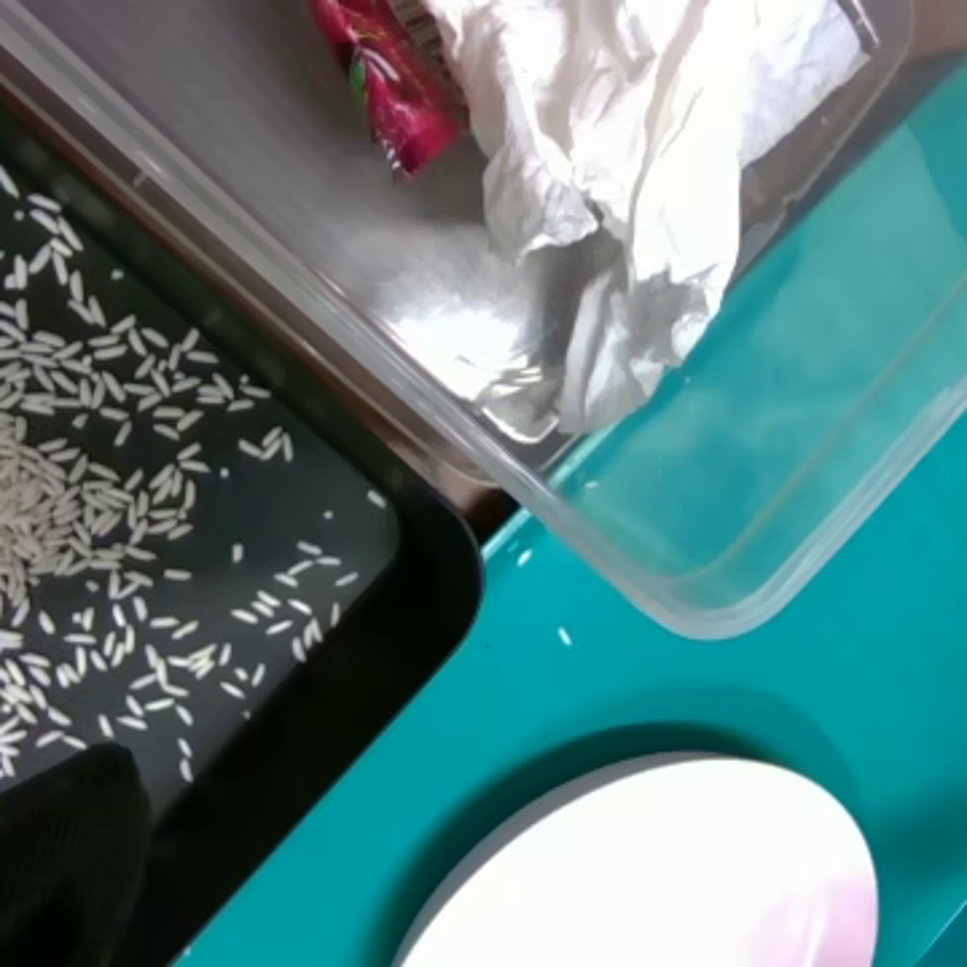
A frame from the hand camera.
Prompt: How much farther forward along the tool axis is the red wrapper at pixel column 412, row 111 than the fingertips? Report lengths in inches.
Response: 4.0 in.

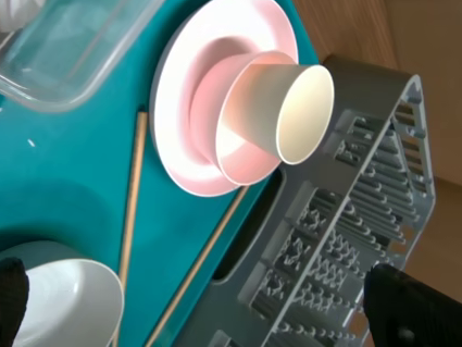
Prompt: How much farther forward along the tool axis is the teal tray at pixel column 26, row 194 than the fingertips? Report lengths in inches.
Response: 5.1 in.

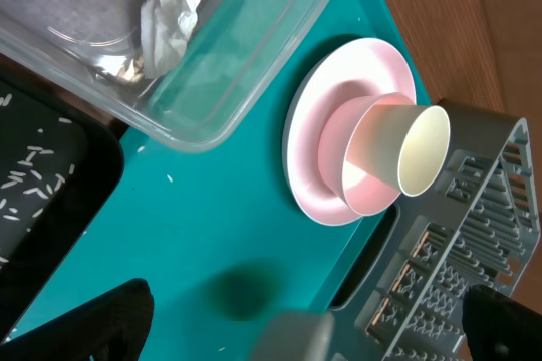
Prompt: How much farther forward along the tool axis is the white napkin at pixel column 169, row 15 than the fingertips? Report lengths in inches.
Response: 4.6 in.

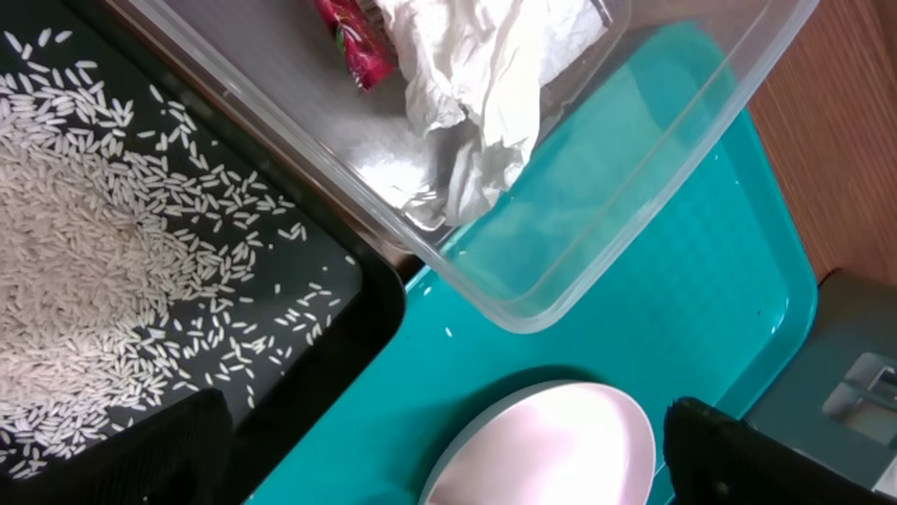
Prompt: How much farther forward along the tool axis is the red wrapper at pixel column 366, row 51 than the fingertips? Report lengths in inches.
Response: 4.1 in.

